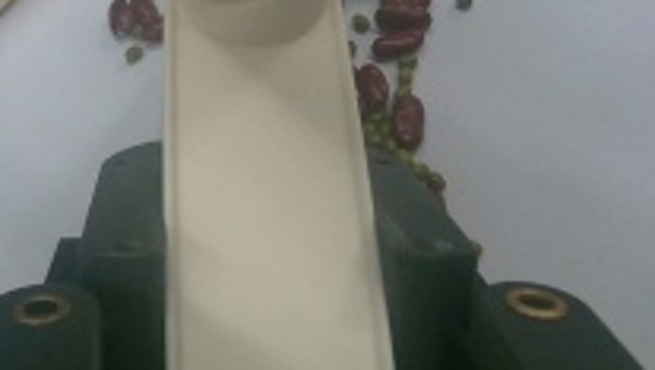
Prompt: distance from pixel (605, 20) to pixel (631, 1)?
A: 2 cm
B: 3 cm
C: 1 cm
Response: C

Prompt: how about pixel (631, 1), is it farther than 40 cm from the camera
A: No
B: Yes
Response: A

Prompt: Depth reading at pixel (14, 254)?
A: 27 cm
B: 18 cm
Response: B

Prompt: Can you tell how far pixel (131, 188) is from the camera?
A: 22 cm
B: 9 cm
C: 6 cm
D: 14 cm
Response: B

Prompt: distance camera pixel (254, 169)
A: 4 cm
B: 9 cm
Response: B

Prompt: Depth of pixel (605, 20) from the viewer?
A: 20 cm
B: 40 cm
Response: A

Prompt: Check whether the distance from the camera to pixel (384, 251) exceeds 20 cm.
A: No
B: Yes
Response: A

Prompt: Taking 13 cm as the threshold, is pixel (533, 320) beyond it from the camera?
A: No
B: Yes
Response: A

